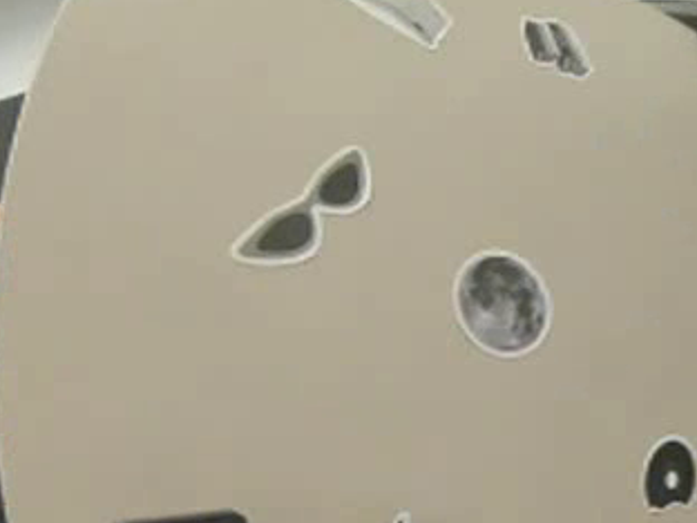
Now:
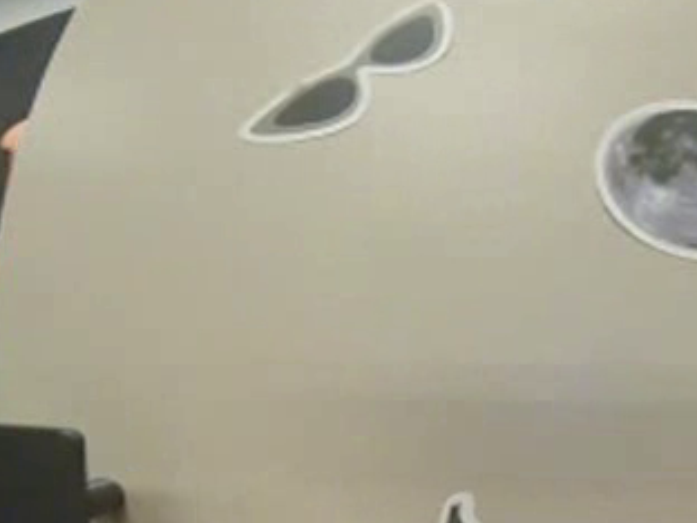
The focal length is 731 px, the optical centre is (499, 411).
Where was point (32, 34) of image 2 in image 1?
out of view
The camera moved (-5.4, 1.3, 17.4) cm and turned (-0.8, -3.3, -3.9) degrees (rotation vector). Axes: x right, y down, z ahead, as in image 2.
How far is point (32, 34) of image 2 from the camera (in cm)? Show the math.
Match in image 1: out of view, so can't triangulate
Depth ≈ 87.6 cm
